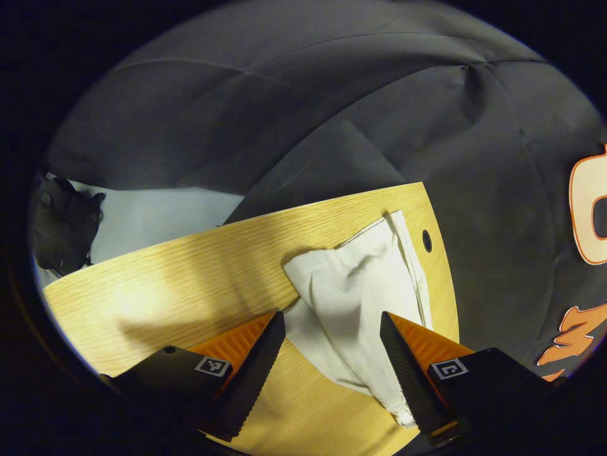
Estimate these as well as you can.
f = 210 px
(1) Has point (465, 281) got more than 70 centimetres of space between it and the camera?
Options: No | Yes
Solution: No
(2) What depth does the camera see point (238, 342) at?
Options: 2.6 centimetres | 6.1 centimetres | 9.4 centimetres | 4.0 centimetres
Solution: 9.4 centimetres
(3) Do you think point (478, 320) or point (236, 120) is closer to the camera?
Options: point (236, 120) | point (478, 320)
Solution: point (236, 120)
